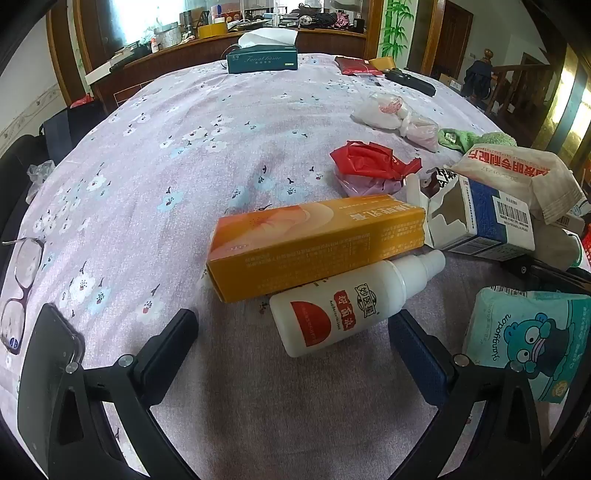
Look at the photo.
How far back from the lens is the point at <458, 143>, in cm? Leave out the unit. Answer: 21.0
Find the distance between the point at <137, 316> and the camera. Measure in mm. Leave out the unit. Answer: 108
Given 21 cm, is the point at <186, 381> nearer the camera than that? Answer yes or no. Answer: Yes
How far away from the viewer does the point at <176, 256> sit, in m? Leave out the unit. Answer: 0.132
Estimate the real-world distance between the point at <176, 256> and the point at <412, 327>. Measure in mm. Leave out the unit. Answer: 139
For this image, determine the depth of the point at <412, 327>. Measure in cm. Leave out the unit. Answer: 8.6
